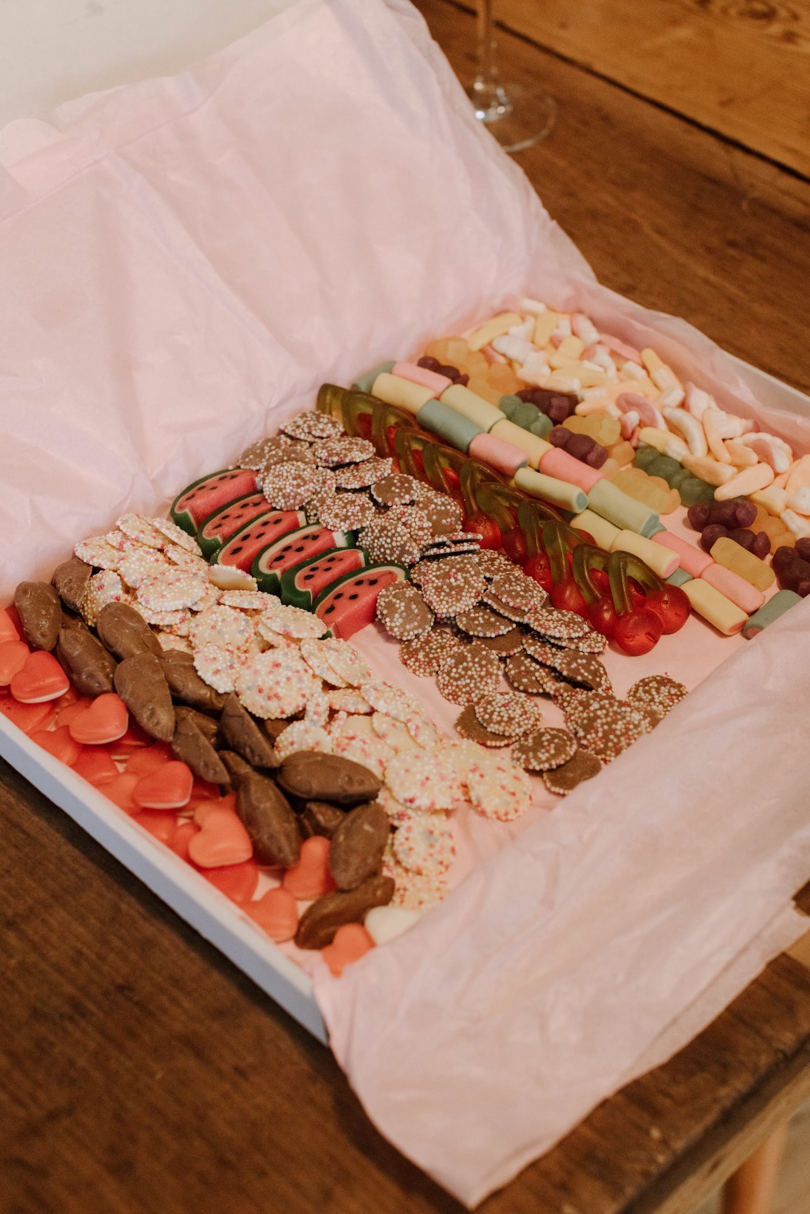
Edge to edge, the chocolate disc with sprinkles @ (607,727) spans 0.028 meters.
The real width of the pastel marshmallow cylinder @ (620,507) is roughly 0.014 meters.
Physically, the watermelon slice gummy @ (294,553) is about 0.046 meters in length.
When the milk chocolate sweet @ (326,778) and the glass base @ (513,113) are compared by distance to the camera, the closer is the milk chocolate sweet.
